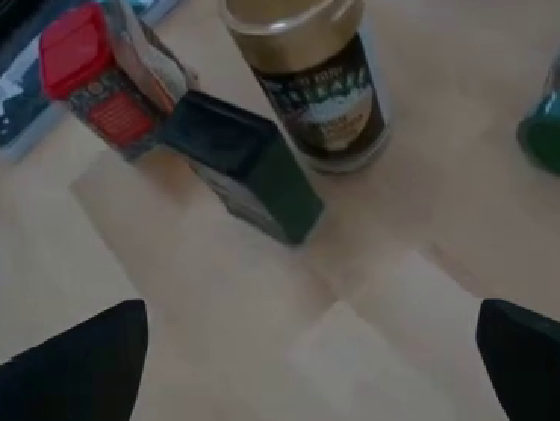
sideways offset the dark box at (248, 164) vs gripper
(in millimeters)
17 left
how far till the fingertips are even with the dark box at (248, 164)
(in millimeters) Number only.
114
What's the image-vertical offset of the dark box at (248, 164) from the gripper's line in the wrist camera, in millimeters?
9 up
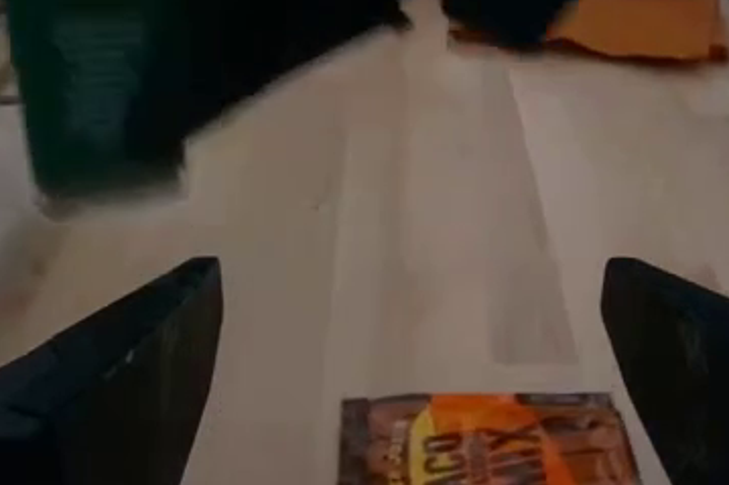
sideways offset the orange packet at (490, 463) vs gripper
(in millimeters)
46 right
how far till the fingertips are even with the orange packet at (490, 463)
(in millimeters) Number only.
122
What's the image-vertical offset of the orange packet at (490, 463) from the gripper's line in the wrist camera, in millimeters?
154 down
